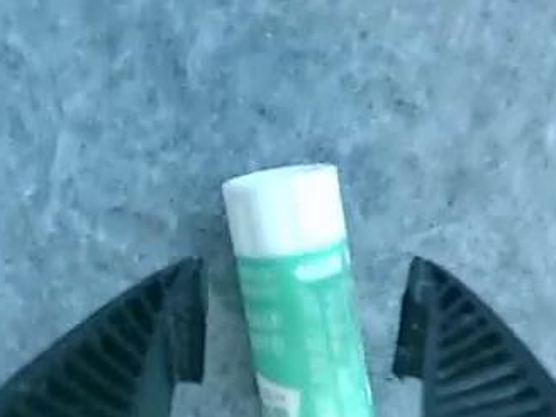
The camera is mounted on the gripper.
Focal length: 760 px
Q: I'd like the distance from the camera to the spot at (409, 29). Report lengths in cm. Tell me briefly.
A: Somewhere near 14.7 centimetres.
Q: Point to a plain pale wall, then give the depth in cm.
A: I don't see the plain pale wall anywhere in the frame.
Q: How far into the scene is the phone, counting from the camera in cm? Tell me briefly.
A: I don't see any phone in this image.
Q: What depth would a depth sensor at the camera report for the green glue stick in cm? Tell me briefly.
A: About 12.9 centimetres from the camera.
